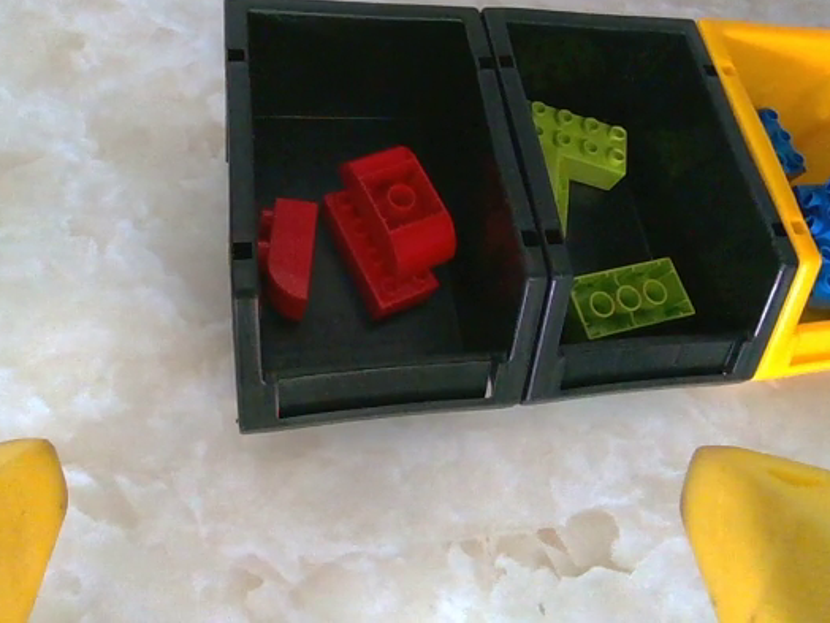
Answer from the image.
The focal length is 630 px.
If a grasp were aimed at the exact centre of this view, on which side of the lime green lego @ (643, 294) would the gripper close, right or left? Left.
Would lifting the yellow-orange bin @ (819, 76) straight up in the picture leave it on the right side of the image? Yes.
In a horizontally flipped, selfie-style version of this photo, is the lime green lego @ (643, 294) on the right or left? Left.
